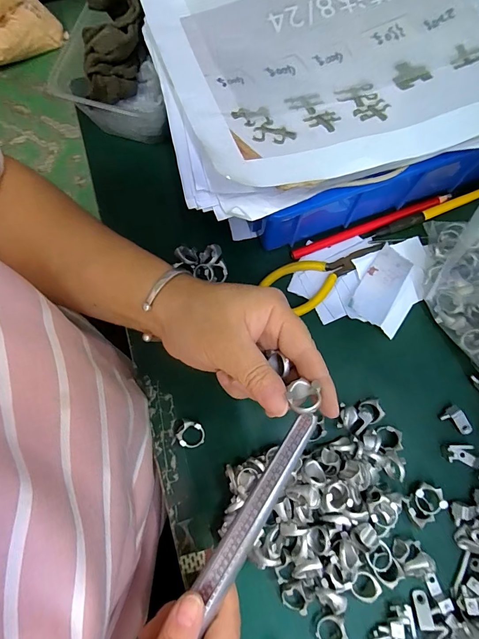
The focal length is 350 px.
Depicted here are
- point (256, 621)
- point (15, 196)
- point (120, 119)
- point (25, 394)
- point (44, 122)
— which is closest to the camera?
point (25, 394)

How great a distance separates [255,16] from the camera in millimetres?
263

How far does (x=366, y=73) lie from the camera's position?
0.829ft

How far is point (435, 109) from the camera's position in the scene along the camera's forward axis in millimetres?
243

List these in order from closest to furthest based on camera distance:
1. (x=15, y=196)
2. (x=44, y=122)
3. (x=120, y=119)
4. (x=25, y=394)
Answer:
(x=25, y=394), (x=15, y=196), (x=120, y=119), (x=44, y=122)

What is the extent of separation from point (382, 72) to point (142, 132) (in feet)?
0.721

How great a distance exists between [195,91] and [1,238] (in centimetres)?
16.4

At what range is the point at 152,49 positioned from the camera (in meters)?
0.279

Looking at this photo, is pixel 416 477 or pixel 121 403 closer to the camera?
pixel 121 403

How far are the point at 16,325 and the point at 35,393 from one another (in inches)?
1.44

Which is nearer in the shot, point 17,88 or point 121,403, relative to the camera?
point 121,403

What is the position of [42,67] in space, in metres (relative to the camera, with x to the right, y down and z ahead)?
(-0.760, -0.970, 1.355)

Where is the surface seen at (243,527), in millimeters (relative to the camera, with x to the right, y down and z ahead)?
(2, 126, 212)

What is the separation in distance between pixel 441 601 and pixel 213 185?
344 mm

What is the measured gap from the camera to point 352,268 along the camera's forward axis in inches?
12.51

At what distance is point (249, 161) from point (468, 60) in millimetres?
183

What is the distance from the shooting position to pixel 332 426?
0.295 meters

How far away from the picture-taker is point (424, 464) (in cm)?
28.8

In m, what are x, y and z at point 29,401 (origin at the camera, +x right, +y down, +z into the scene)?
(-0.105, 0.041, 0.176)

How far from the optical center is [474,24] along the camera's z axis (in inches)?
10.15

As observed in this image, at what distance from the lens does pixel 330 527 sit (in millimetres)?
268

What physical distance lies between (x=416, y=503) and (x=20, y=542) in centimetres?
26.9
